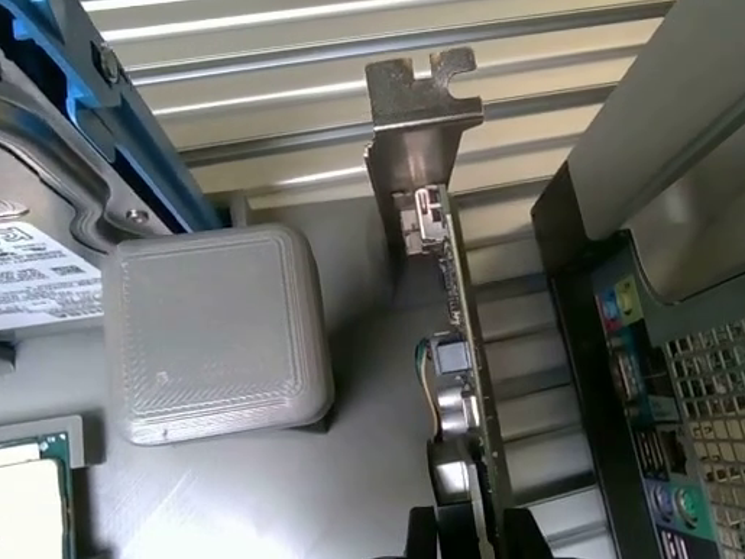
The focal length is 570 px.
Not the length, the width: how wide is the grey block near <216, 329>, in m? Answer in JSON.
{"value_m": 0.030}
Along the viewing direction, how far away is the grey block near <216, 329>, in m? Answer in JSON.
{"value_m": 0.078}
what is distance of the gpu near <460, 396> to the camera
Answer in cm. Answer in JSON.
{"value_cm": 14.0}
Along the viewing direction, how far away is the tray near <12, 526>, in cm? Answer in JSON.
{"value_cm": 18.1}
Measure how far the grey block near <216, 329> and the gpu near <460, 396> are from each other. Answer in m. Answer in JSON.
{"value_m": 0.074}
